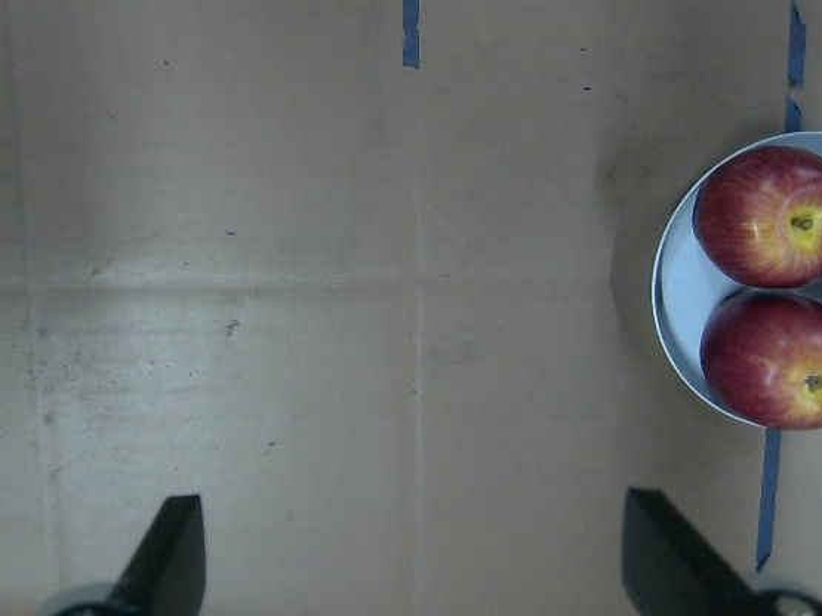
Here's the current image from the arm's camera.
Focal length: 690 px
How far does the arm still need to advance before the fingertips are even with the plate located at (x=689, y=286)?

The approach depth from the fingertips to the plate located at (x=689, y=286) is about 271 mm.

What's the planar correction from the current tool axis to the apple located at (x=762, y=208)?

In gripper coordinates, pointing the fingers straight at the apple located at (x=762, y=208) calls for a shift of 200 mm to the right and 63 mm up.

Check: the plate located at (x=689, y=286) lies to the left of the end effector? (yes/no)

No

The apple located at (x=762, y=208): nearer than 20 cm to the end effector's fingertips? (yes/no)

No

